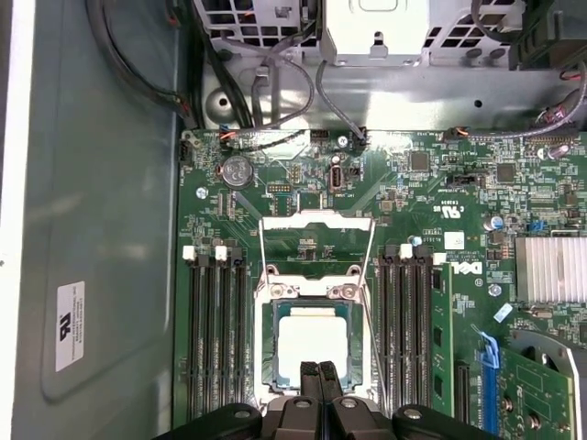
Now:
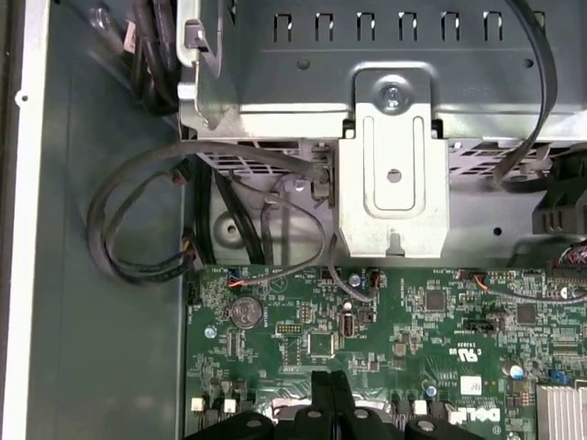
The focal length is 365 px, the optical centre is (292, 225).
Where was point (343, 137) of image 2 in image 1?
out of view
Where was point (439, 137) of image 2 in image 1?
out of view
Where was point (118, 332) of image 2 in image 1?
[114, 124]
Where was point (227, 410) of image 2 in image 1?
[218, 257]
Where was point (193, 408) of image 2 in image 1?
[184, 256]
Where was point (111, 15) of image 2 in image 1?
out of view
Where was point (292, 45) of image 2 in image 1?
out of view
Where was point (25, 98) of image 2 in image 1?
out of view
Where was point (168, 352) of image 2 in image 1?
[161, 199]
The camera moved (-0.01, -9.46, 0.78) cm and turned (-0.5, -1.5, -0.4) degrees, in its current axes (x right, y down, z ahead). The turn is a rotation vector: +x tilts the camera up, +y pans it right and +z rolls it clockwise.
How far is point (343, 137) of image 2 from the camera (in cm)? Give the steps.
Same point in image 1: out of view, so can't triangulate
Depth by eye ~ 16.1 cm
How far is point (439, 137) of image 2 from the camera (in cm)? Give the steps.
Same point in image 1: out of view, so can't triangulate
Depth by eye ~ 16.1 cm
